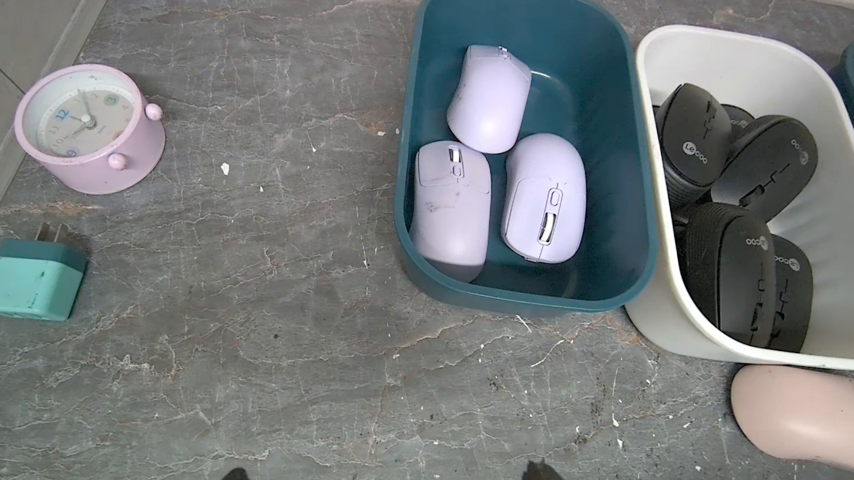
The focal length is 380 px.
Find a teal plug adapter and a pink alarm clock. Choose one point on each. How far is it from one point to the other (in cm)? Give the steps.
Teal plug adapter: pixel (31, 281), depth ≈ 23.6 cm
Pink alarm clock: pixel (86, 119), depth ≈ 27.1 cm
Offset in the image plane ≈ 11.0 cm
Depth offset = 27.1 - 23.6 = 3.5 cm
Straight-line distance = √(offset in the image plane² + depth offset²) = √(11.0² + 3.5²) = 11.5 cm
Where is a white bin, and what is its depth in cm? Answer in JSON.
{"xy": [668, 311], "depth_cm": 23.7}
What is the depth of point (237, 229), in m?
0.285
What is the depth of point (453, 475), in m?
0.244
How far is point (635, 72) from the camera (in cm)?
27.5
